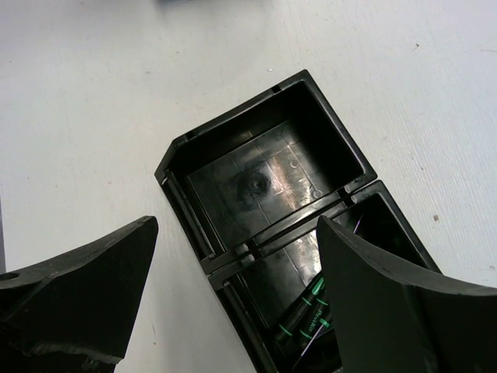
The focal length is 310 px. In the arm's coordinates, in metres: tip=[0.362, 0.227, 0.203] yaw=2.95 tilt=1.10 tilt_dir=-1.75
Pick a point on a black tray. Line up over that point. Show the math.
Black tray: at (249, 180)
Spot straight below the gripper: (245, 238)
Error right in the picture ≈ 0.001 m
Error up in the picture ≈ 0.069 m
Picture right, in the arm's axes = (cos(yaw), sin(yaw)) = (cos(2.95), sin(2.95)) = (-0.982, 0.190)
Picture up, in the arm's axes = (-sin(yaw), cos(yaw)) = (-0.190, -0.982)
Move = error right × picture right + error up × picture up = 0.001 × (-0.982, 0.190) + 0.069 × (-0.190, -0.982) = (-0.014, -0.068) m
New position = tip + move = (0.362, 0.227) + (-0.014, -0.068) = (0.348, 0.159) m
Length of the move = √((-0.014)² + (-0.068)²) = 0.069 m
Lined up before moving (within 0.02 m)? 0.069 ≥ 0.02, so no
